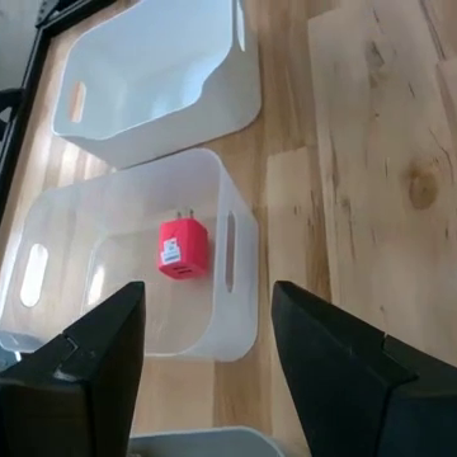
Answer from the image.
Question: Is the pink cube @ (x=183, y=245) narrow enough to fit between gripper fingers opened all the way to 3 centimetres? Answer yes or no.
Answer: No

Question: When the pink cube @ (x=183, y=245) is the comparison point, does the white bin @ (x=152, y=64) sit farther from the camera or closer to it?
Answer: farther

